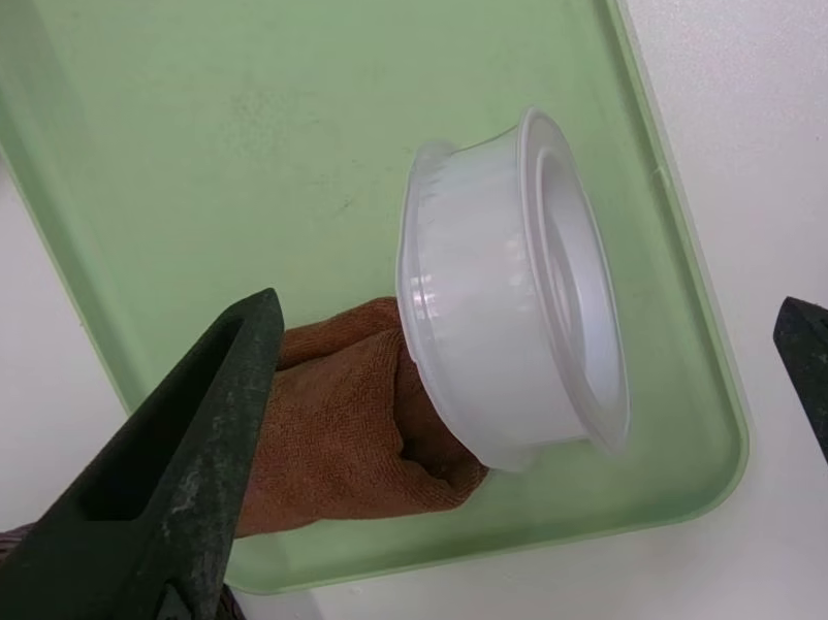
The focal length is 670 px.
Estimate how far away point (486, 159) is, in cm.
17.8
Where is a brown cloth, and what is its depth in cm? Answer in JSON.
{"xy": [340, 425], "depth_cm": 22.3}
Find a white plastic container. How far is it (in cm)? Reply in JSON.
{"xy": [506, 289], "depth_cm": 16.1}
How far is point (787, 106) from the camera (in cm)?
22.2
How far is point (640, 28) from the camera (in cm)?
22.6
